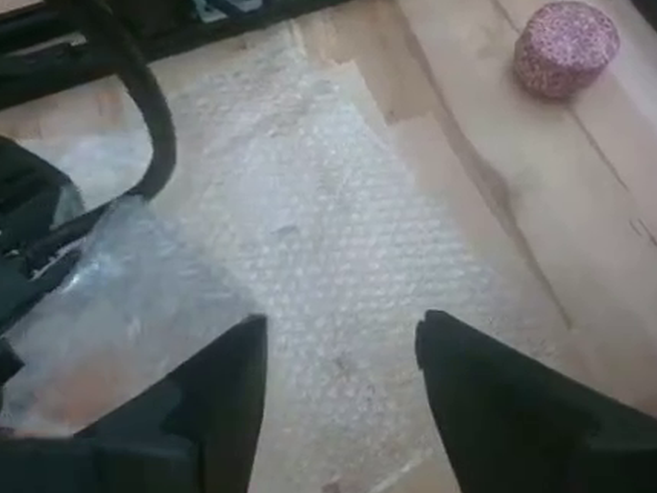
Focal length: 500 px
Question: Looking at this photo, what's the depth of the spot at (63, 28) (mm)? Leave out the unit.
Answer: 393

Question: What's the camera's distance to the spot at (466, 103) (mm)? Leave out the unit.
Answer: 375

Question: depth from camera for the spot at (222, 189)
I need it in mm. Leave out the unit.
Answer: 347

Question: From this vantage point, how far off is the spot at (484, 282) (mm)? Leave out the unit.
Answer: 325

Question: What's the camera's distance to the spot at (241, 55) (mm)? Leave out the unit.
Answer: 389

